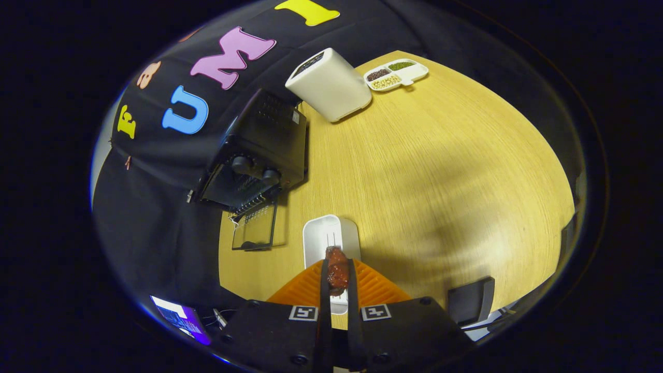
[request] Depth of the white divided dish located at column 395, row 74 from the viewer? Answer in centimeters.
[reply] Maybe 28.1 centimeters.
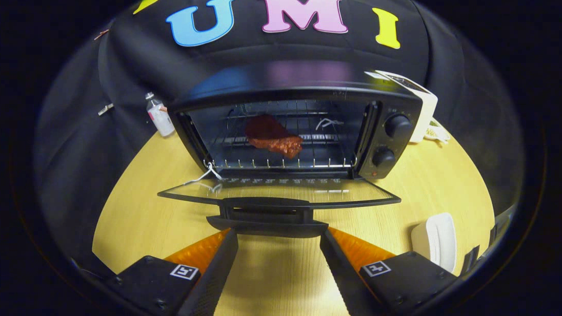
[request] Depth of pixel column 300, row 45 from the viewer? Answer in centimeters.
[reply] Maybe 53.3 centimeters.
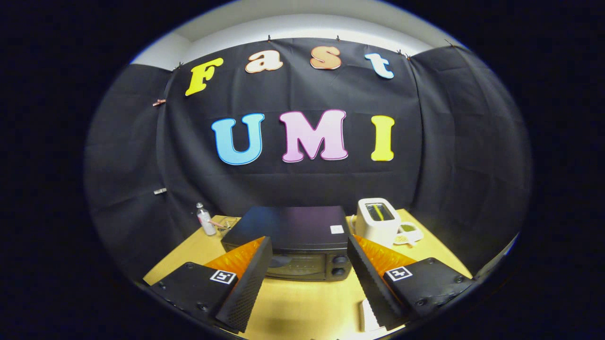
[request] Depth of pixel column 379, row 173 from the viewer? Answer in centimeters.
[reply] Maybe 87.8 centimeters.
